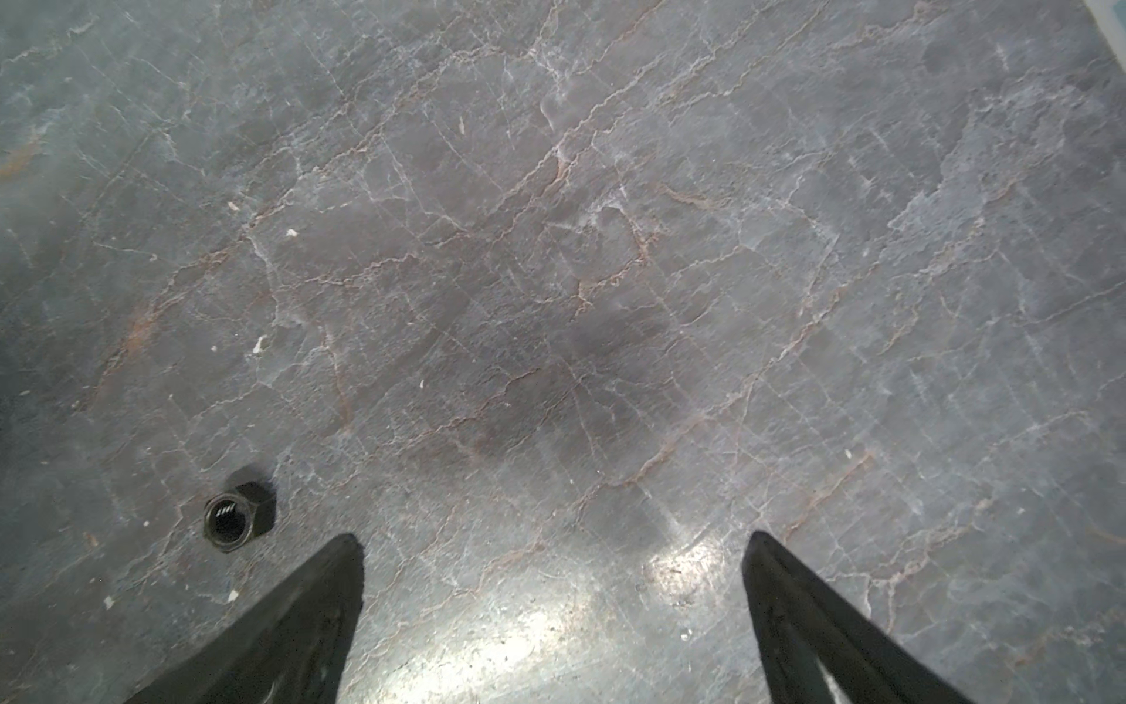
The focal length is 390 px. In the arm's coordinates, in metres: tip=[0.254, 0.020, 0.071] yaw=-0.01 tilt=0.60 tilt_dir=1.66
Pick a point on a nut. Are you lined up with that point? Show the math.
Nut: pixel (238, 518)
Where the gripper would land if lowered vertically: (559, 494)
Gap right in the picture ≈ -0.131 m
Gap up in the picture ≈ -0.009 m
Picture right, in the arm's axes = (cos(yaw), sin(yaw)) = (cos(-0.01), sin(-0.01)) = (1.000, -0.010)
Picture up, in the arm's axes = (-sin(yaw), cos(yaw)) = (0.010, 1.000)
Move = gap right × picture right + gap up × picture up = -0.131 × (1.000, -0.010) + (-0.009) × (0.010, 1.000) = (-0.131, -0.008) m
Goal = tip + move = (0.254, 0.020) + (-0.131, -0.008) = (0.123, 0.012) m
Length of the move = √((-0.131)² + (-0.008)²) = 0.131 m
Lined up (within 0.02 m)? 0.131 ≥ 0.02, so no
